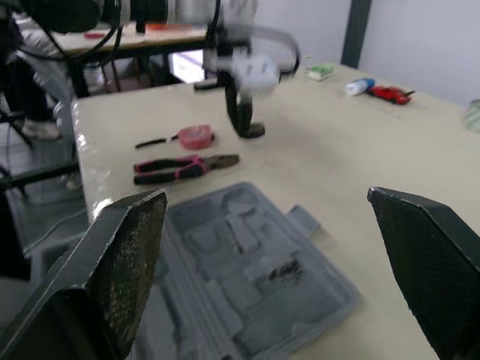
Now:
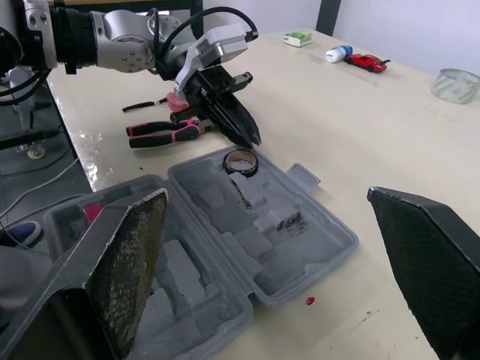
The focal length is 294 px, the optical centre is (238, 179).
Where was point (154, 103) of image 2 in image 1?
[165, 140]
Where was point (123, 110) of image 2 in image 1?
[136, 147]
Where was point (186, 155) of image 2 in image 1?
[186, 194]
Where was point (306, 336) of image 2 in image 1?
out of view
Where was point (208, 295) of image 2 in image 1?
[181, 353]
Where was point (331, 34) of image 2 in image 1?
[356, 66]
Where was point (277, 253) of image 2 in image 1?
[264, 308]
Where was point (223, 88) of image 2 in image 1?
moved
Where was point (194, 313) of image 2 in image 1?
out of view
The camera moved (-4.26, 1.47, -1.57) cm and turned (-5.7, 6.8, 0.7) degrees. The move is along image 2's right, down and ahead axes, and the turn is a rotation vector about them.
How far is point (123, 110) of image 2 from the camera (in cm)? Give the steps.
Match in image 1: (136, 147)
Lens distortion: small
With the camera's turn undone = (136, 147) rotated by (5.7, -6.8, -0.7) degrees = (92, 116)
Disparity in x = 92 - 123 = -31 px
Pixels from centre = 92 - 238 = -146 px
Depth = (focal length · move right - pixels from centre · move ahead) / disparity = (294 · (-4.26) - (-146) · (-1.57)) / (-31) = (-1252.44 - 229.22) / (-31) = -1481.66 / (-31) = 47.8 cm
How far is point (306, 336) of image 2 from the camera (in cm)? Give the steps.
Match in image 1: out of view, so can't triangulate
Depth by eye ≈ 22.6 cm
